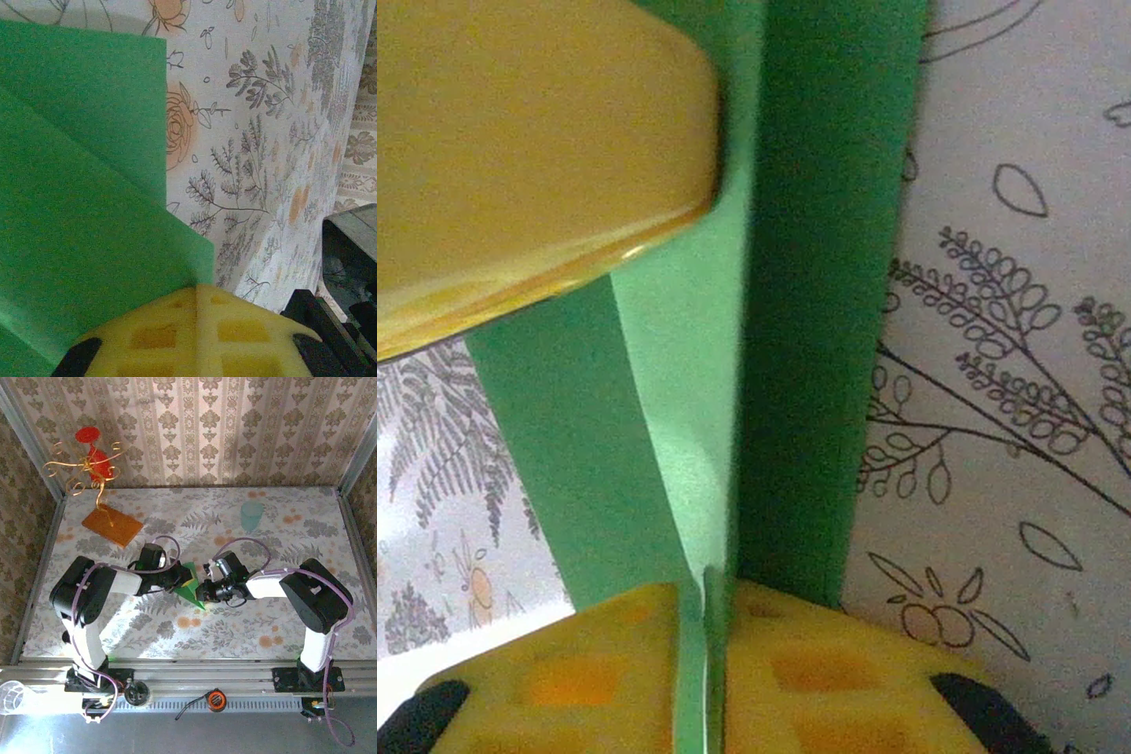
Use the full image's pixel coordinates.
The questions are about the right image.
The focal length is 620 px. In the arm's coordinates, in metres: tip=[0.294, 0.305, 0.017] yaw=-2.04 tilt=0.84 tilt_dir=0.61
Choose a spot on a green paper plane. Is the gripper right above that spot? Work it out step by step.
Green paper plane: pixel (811, 283)
Where the gripper would land: (704, 607)
Offset right in the picture ~ 0.019 m
Offset up in the picture ~ 0.048 m
Picture right, in the arm's axes = (cos(yaw), sin(yaw)) = (cos(-2.04), sin(-2.04)) = (-0.452, -0.892)
Picture up, in the arm's axes = (-sin(yaw), cos(yaw)) = (0.892, -0.452)
Move = offset right * picture right + offset up * picture up = 0.019 * (-0.452, -0.892) + 0.048 * (0.892, -0.452) = (0.034, -0.039) m
Target = tip + move = (0.294, 0.305) + (0.034, -0.039) = (0.328, 0.266) m
Distance to move = sqrt(0.034**2 + (-0.039)**2) = 0.052 m
Lined up (within 0.02 m)? 0.052 >= 0.02, so no
